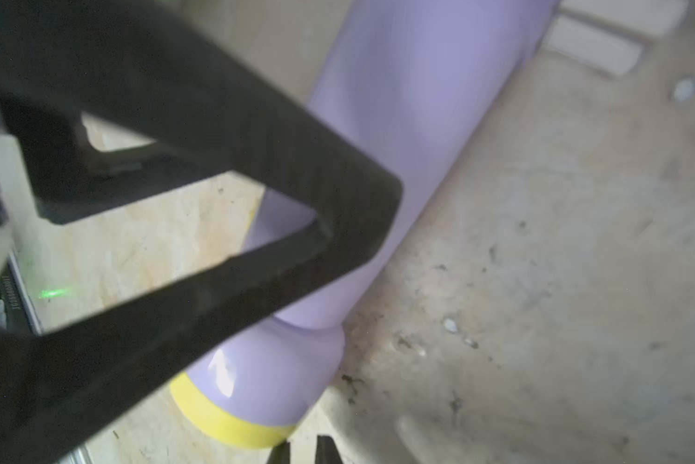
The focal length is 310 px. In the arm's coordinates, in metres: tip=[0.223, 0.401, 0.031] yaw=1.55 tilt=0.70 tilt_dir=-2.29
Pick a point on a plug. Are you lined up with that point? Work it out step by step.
Plug: pixel (618, 20)
Going straight down, the gripper lands at: (330, 422)
Gap right in the picture ≈ 0.068 m
Gap up in the picture ≈ 0.099 m
Picture right, in the arm's axes = (cos(yaw), sin(yaw)) = (cos(1.55), sin(1.55)) = (0.021, 1.000)
Picture up, in the arm's axes = (-sin(yaw), cos(yaw)) = (-1.000, 0.021)
Move = gap right × picture right + gap up × picture up = 0.068 × (0.021, 1.000) + 0.099 × (-1.000, 0.021) = (-0.098, 0.070) m
New position = tip + move = (0.223, 0.401) + (-0.098, 0.070) = (0.125, 0.471) m
Distance to move = √((-0.098)² + 0.070²) = 0.120 m
Lined up (within 0.02 m)? 0.120 ≥ 0.02, so no
